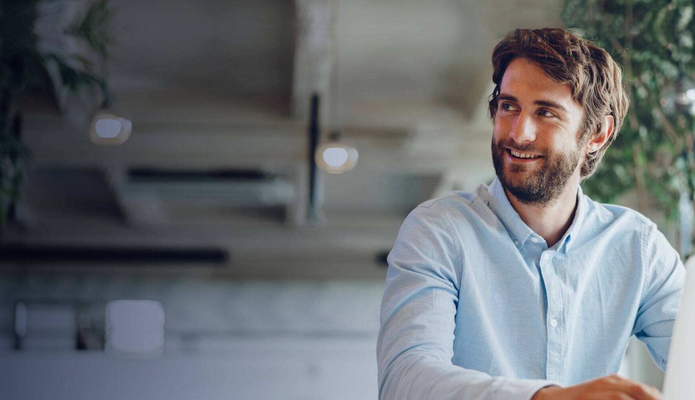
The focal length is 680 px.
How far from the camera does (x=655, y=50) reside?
8.60 feet

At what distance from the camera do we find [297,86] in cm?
589

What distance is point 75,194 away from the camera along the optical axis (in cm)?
771

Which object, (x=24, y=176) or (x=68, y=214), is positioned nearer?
(x=24, y=176)

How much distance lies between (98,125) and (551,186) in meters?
4.26

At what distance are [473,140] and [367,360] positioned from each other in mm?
2899

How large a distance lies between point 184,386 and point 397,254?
6727 mm

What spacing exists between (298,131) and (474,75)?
1.71m

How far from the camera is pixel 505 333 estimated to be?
105 centimetres

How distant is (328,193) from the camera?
25.0 ft

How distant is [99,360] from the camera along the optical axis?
23.2 feet

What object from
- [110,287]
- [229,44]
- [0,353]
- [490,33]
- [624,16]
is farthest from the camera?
[110,287]

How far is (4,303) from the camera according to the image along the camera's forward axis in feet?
28.9

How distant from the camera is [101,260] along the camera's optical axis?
794 centimetres

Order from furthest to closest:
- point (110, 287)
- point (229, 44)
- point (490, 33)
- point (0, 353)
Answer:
point (110, 287)
point (0, 353)
point (229, 44)
point (490, 33)

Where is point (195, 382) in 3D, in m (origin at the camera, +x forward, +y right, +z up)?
(7.21, -1.63, -1.96)

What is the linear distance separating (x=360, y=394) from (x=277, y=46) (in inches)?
158

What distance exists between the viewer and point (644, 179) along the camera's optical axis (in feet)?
10.9

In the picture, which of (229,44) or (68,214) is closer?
(229,44)

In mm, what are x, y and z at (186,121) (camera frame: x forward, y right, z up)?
(6382, -1527, 745)

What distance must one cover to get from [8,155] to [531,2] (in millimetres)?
2892

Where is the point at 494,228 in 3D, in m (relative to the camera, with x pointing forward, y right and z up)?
(1.10, 0.24, -0.05)

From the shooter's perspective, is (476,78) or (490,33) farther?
(476,78)
